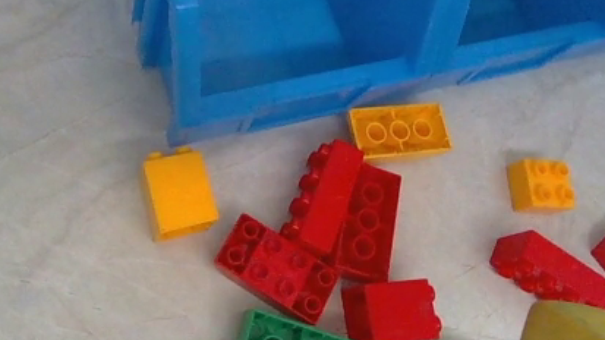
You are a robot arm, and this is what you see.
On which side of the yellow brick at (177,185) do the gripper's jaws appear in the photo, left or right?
Right.
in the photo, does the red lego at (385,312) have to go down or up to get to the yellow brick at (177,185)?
Up.
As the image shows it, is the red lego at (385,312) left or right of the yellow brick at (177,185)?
Right.
